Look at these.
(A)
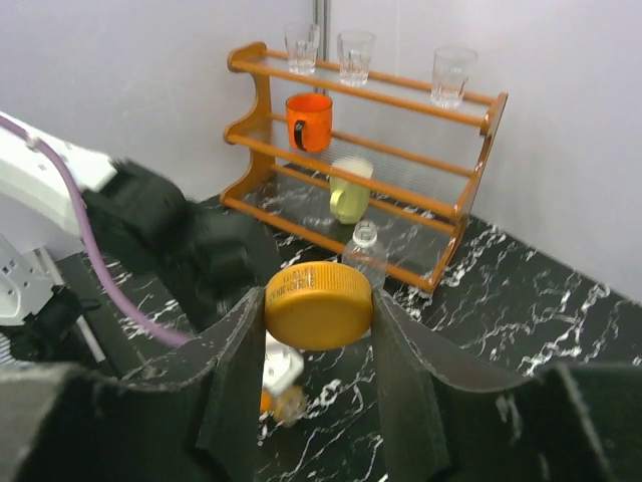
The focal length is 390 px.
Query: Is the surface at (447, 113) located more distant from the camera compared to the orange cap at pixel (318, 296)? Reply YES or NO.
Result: YES
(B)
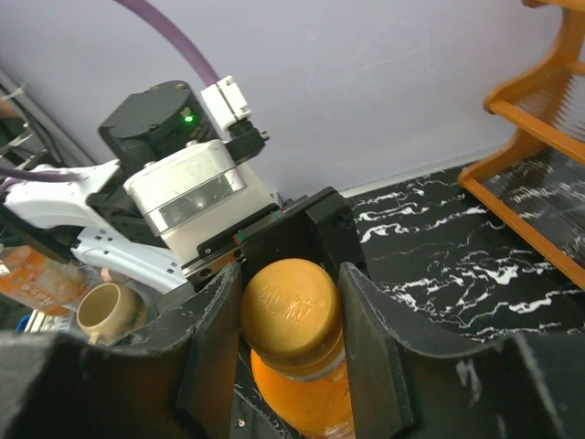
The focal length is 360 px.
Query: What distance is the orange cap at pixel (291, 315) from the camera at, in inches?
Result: In camera coordinates, the orange cap at pixel (291, 315) has a depth of 4.8 inches.
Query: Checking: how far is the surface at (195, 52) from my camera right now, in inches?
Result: The distance from the camera to the surface at (195, 52) is 5.9 inches.
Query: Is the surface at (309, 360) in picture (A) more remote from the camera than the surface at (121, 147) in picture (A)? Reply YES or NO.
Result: NO
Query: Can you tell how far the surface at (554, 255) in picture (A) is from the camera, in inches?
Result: From where the picture was taken, the surface at (554, 255) in picture (A) is about 30.6 inches away.
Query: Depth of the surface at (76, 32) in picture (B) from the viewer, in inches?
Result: The distance from the camera to the surface at (76, 32) in picture (B) is 20.0 inches.
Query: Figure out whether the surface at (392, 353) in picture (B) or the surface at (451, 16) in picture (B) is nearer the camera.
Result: Out of the surface at (451, 16) in picture (B) and the surface at (392, 353) in picture (B), closest to the camera is the surface at (392, 353) in picture (B).
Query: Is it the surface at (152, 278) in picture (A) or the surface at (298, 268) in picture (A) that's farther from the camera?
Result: Depth comparison of the surface at (152, 278) in picture (A) and the surface at (298, 268) in picture (A): the farther is the surface at (152, 278) in picture (A).
